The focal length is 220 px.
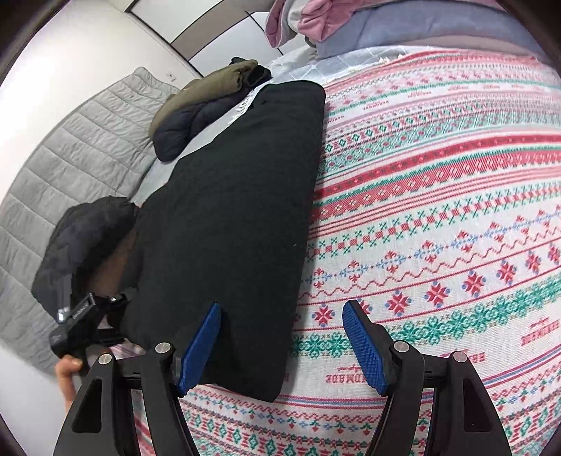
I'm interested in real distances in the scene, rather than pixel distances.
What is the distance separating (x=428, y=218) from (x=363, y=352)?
0.420 feet

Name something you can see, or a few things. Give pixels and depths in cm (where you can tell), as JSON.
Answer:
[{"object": "grey quilted mat", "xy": [69, 154]}, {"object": "bedspread", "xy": [440, 211], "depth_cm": 14.6}]

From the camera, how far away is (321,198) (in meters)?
0.225

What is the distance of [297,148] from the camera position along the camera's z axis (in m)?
0.207

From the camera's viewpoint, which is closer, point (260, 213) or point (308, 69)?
point (260, 213)

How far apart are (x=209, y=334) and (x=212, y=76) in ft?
2.834

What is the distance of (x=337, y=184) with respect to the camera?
224 mm

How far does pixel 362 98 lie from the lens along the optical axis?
0.293 meters

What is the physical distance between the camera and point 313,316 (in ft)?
0.524

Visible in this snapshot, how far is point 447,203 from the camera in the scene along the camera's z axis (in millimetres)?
145

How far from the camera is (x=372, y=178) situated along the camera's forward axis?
20.4 cm

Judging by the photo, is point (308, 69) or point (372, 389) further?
point (308, 69)

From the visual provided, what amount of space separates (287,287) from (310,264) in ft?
0.154

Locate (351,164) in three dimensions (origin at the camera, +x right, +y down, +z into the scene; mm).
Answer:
(80, -73, 230)

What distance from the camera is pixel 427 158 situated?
176mm

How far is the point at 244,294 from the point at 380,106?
0.993ft

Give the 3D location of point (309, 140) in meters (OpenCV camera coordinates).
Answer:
(0.031, -0.094, 0.220)

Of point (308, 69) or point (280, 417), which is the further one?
point (308, 69)
